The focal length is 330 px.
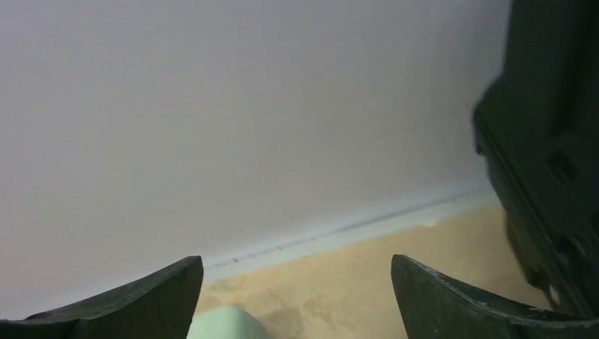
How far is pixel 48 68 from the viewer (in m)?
0.18

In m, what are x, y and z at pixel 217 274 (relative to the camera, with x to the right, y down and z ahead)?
(-0.075, 0.095, 0.294)

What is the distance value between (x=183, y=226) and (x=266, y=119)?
0.13 m

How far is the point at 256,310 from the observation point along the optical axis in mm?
255

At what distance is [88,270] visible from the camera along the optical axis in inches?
12.11

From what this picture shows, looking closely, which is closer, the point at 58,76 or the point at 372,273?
the point at 58,76

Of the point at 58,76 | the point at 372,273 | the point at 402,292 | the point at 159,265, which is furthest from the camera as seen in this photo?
the point at 159,265

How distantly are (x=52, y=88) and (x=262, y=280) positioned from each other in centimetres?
19.8

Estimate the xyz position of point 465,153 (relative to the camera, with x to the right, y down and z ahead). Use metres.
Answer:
(0.118, -0.011, 0.229)

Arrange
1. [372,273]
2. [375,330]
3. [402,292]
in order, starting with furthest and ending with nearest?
[372,273], [375,330], [402,292]

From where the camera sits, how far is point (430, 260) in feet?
0.75

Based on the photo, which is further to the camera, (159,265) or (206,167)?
(159,265)

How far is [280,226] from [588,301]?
20.5cm

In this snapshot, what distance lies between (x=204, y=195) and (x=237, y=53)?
11.5 cm

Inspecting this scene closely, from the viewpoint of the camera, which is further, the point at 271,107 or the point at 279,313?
the point at 279,313

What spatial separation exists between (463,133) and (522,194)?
10.4cm

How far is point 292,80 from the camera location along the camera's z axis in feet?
0.61

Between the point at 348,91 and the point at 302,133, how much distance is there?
41 mm

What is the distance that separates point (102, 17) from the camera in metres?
0.16

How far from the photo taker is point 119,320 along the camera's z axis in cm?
7.5

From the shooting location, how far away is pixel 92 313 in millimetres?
73

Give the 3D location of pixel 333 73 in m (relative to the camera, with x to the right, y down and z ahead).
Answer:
(0.019, -0.054, 0.184)

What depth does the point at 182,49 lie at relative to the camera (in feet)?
0.56
